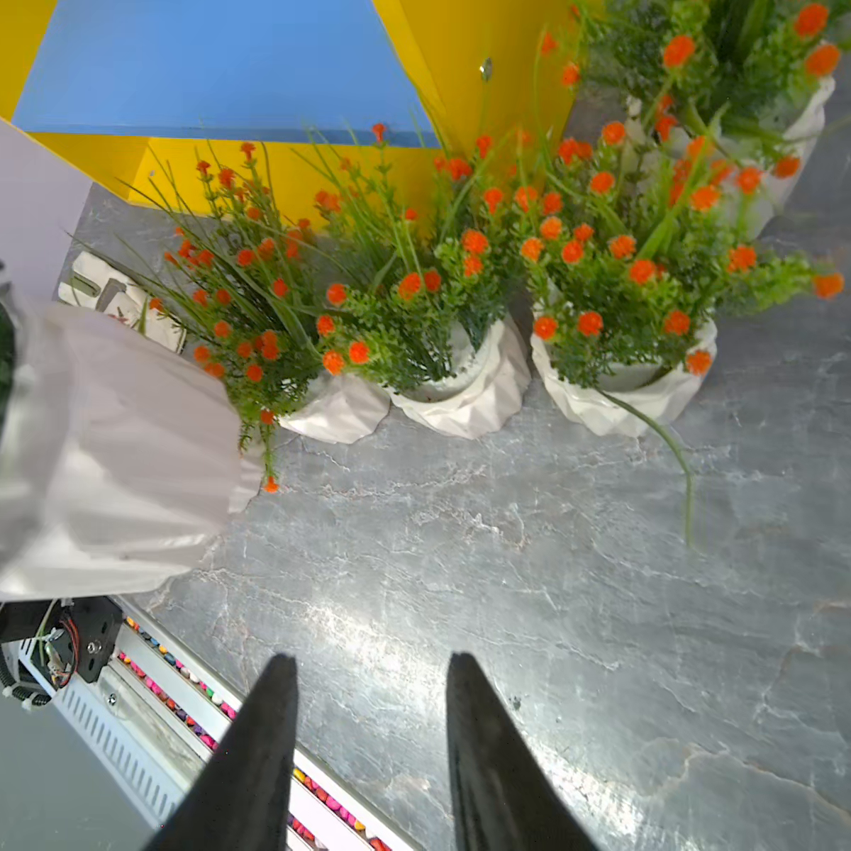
Euclidean distance to the white pot at <668, 394> from fingertips	20.8 cm.
required lateral move for the orange-blossomed potted plant at <413, 326>	Right.
the orange-blossomed potted plant at <413, 326> camera distance	22.4 cm.
gripper-frame up/down to the orange-blossomed potted plant at <413, 326>	Up: 2.2 cm.
